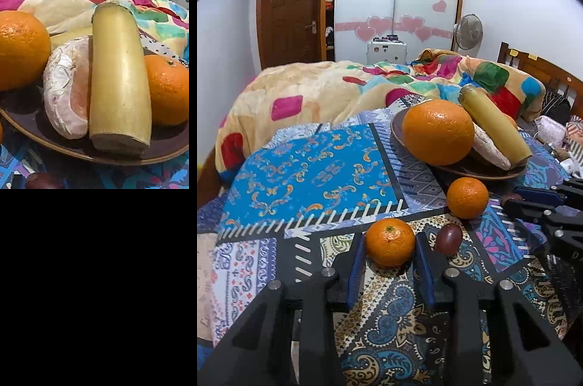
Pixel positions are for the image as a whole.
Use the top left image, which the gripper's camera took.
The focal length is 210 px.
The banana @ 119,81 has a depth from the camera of 12.1 centimeters.
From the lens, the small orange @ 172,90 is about 14.5 centimeters away.
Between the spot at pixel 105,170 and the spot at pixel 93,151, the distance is 2.4 centimeters.
